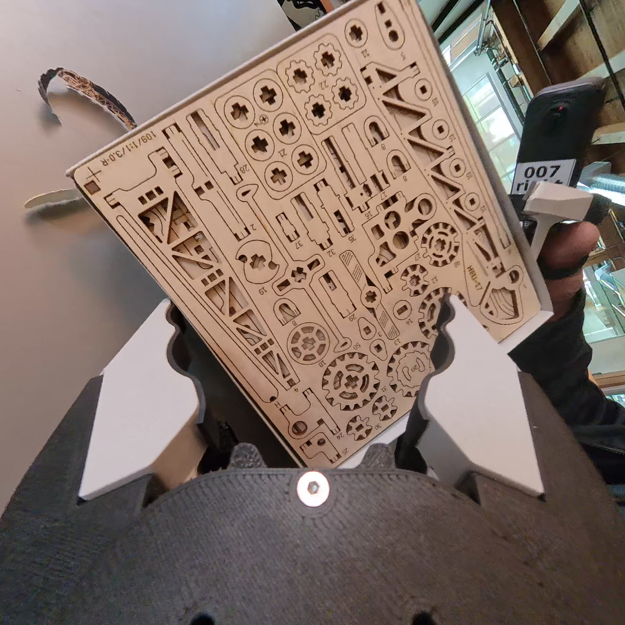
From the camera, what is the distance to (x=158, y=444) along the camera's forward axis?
62 mm

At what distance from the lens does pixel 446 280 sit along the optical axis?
0.143 m

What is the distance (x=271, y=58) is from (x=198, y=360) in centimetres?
14.1

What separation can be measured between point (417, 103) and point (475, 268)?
88mm

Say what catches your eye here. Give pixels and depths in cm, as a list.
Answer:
- laser-cut wooden parts sheet (304,202): 11.8 cm
- torn cardboard strip (84,88): 14.7 cm
- shallow white box (520,333): 15.8 cm
- grey table (50,270): 11.3 cm

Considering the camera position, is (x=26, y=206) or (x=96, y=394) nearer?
(x=96, y=394)

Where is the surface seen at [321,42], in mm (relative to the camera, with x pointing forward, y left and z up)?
(108, -4, 112)

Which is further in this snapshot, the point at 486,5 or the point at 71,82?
the point at 486,5

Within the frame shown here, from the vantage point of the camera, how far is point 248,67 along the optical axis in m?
0.104

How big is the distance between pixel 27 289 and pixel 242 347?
8.7 cm

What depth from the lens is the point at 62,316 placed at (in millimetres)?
110

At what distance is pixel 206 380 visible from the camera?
0.465ft

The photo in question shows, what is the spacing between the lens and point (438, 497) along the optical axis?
49 millimetres

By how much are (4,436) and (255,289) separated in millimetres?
98

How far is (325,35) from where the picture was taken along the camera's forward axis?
109mm

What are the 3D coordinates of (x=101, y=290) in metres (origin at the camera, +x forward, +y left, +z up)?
(0.123, 0.099, 0.010)

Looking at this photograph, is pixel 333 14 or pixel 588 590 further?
pixel 333 14

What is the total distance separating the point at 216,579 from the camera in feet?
0.132
